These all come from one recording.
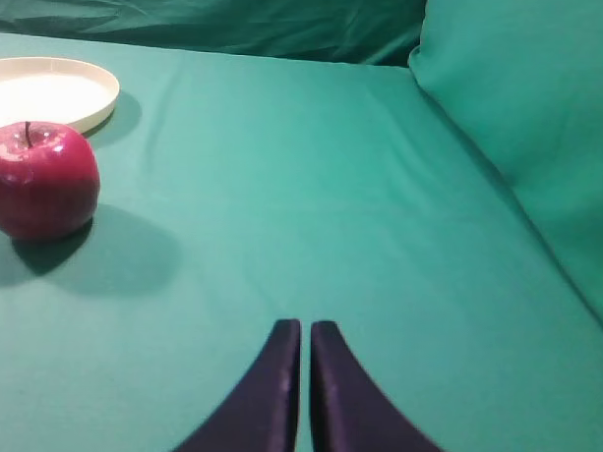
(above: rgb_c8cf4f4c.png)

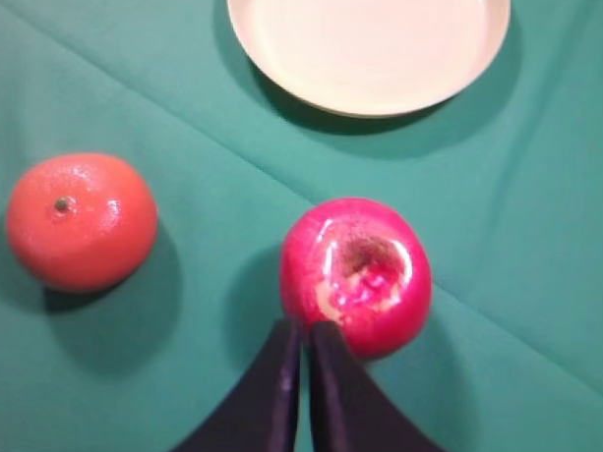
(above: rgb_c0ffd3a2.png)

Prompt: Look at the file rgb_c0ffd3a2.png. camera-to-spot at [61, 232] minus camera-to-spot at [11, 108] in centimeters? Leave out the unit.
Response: -8.4

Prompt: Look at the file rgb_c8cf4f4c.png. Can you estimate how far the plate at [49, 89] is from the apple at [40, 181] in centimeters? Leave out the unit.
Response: 27.3

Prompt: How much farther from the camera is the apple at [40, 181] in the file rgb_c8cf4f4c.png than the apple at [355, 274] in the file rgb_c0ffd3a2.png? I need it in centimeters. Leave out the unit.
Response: 7.4

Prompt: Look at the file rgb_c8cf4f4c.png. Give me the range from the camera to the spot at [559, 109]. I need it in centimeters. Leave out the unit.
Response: 35.8

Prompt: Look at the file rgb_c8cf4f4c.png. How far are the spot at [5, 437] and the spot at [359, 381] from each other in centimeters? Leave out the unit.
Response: 21.8

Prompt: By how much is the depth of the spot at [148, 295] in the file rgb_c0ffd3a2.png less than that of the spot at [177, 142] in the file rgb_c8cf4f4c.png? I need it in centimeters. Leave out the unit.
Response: 17.6

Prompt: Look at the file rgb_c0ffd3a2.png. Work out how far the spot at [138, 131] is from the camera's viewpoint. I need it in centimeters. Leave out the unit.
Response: 31.7

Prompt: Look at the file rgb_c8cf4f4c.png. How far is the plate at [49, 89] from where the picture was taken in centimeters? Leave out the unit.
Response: 51.8

